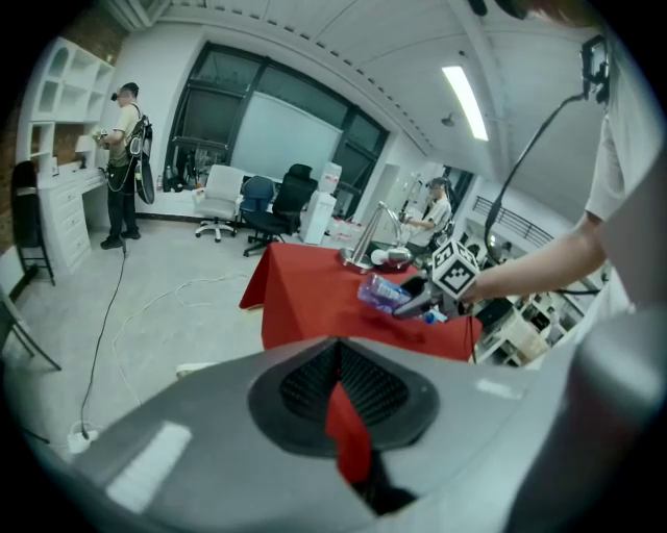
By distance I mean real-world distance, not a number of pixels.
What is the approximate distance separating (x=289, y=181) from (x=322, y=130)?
4.562ft

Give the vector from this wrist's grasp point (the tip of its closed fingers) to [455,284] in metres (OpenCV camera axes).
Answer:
(0.207, -0.008, 0.129)

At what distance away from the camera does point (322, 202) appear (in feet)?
7.459

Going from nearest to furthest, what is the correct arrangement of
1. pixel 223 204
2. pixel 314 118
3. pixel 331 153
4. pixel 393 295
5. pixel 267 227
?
pixel 393 295
pixel 267 227
pixel 223 204
pixel 314 118
pixel 331 153

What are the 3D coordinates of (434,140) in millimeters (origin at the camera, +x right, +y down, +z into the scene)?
(2152, -2609, 2594)

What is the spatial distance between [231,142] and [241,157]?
26.9 centimetres

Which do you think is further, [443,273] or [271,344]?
[271,344]

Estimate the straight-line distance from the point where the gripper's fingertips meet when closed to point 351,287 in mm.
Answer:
344

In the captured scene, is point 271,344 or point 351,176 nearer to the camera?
point 271,344

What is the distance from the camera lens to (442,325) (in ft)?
1.445

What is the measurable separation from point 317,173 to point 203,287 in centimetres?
249.4

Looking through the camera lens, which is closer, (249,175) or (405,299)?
(405,299)

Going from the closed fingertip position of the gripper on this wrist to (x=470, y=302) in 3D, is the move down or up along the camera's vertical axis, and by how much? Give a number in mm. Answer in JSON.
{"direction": "down", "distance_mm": 39}

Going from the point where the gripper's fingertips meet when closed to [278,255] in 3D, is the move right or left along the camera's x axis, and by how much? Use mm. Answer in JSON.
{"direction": "left", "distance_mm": 175}

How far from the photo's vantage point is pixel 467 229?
6.571 meters

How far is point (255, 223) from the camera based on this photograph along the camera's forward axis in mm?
1468

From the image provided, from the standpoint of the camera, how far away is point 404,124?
2363 millimetres

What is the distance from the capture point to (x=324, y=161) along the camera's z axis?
8.418 ft

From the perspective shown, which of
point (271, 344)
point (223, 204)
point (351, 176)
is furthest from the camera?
point (351, 176)

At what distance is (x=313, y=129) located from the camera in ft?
7.073

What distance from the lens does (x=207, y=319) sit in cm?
85.9

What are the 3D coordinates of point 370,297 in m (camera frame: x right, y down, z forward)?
(0.077, 0.084, 0.335)

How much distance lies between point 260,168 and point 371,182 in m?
2.153

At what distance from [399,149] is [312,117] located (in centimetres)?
185.2

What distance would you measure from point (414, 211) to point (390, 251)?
3.401m

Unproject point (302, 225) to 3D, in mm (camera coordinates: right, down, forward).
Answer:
(-542, -566, 2550)

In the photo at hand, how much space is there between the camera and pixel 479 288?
0.243 metres
